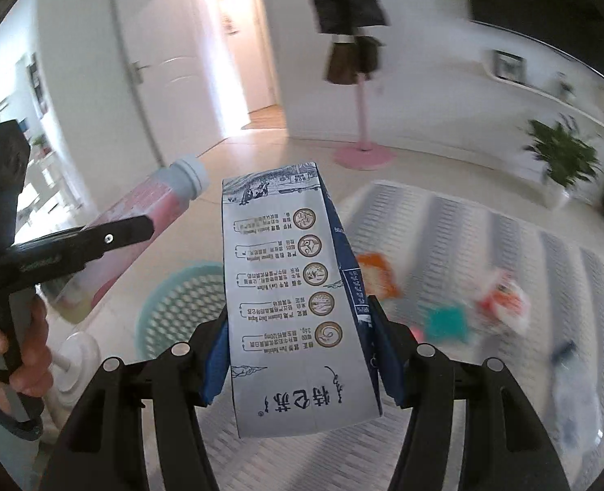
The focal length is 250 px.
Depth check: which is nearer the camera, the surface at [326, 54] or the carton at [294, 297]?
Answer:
The carton at [294, 297]
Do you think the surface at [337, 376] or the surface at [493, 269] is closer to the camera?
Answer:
The surface at [337, 376]
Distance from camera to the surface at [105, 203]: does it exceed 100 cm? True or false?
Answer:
True
